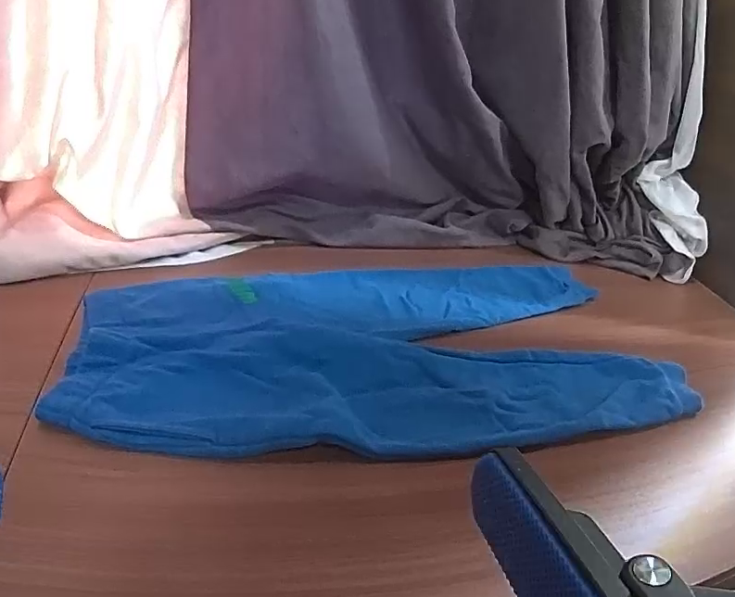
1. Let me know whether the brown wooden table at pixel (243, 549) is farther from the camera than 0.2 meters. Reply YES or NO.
YES
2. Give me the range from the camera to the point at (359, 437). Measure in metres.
0.419
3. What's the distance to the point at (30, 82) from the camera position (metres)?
0.549
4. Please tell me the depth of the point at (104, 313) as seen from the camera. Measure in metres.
0.543
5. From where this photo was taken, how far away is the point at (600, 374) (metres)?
0.543
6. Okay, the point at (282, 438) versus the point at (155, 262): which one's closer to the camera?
point at (282, 438)
